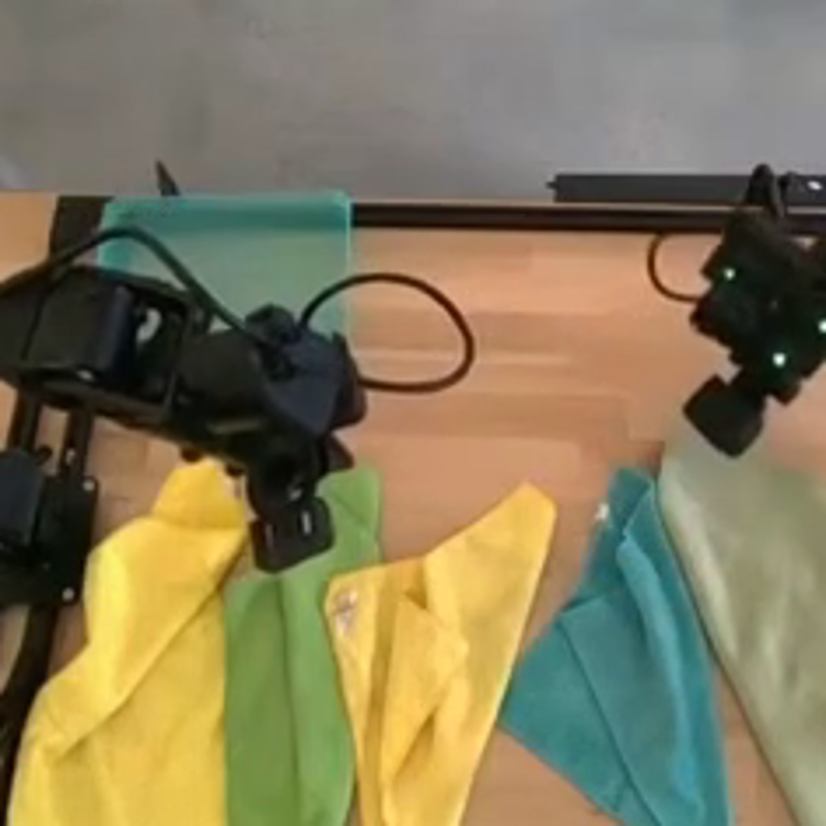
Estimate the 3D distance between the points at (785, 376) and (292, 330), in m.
0.48
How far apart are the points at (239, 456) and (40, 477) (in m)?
0.32
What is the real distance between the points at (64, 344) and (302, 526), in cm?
18.8
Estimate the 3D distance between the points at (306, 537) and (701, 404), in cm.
38.1
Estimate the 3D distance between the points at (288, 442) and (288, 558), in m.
0.07
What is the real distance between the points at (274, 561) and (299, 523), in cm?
3.0
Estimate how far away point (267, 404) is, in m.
0.60
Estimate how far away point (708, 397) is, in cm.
93.1
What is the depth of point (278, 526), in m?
0.70
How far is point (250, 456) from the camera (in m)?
0.71
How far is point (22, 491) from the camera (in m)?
0.92
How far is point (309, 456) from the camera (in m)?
0.74
